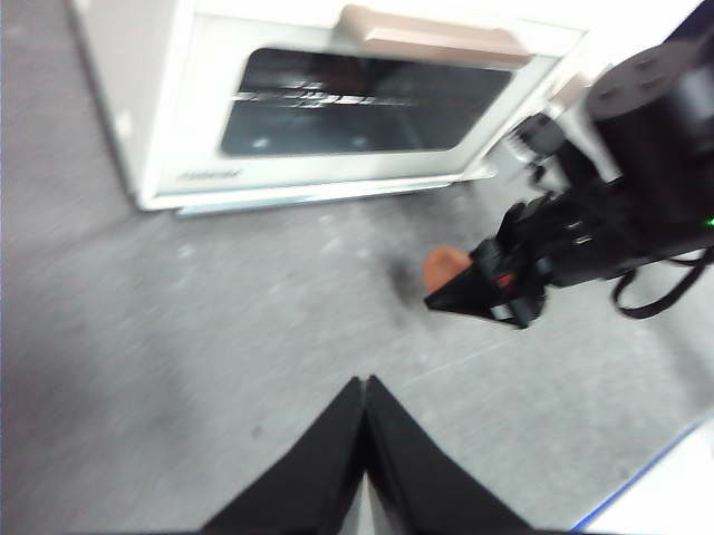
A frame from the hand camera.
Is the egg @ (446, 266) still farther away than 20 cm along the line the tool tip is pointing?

Yes

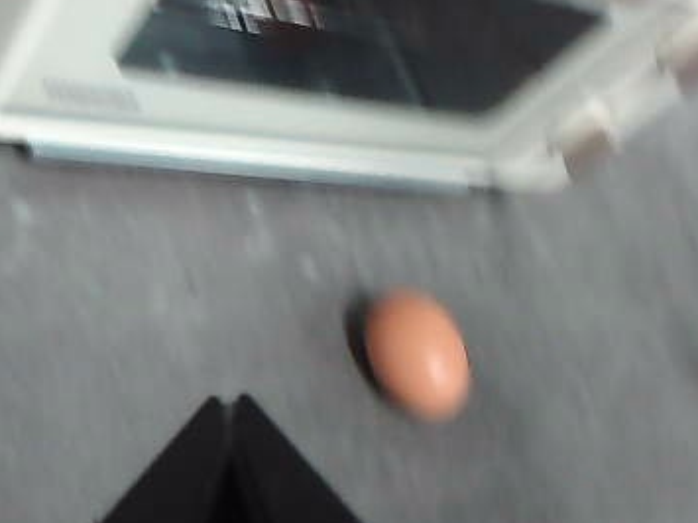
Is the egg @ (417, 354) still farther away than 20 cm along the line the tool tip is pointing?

Yes

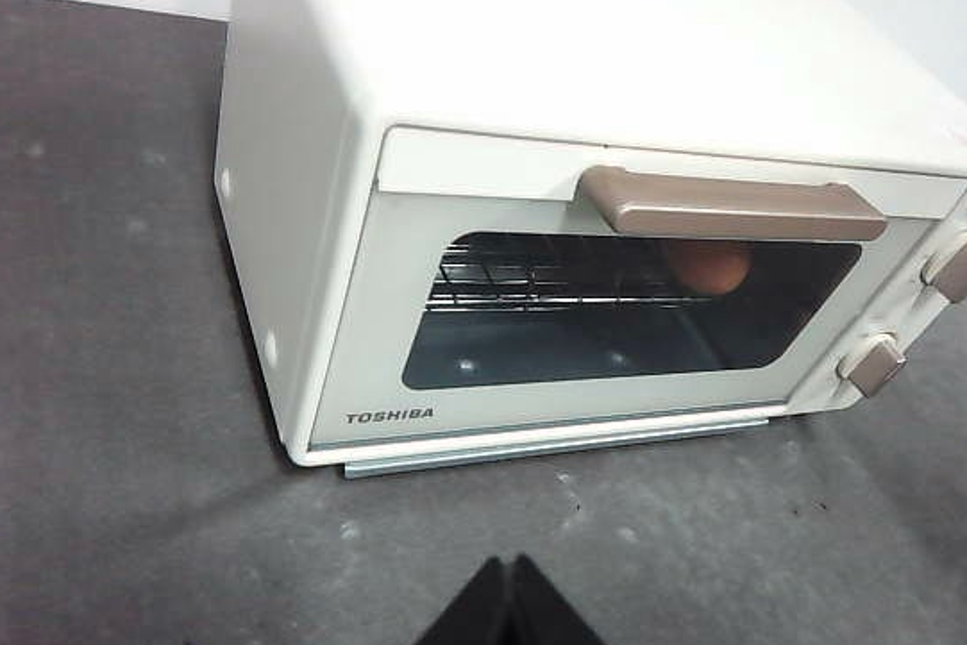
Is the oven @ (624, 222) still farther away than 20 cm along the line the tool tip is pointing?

No

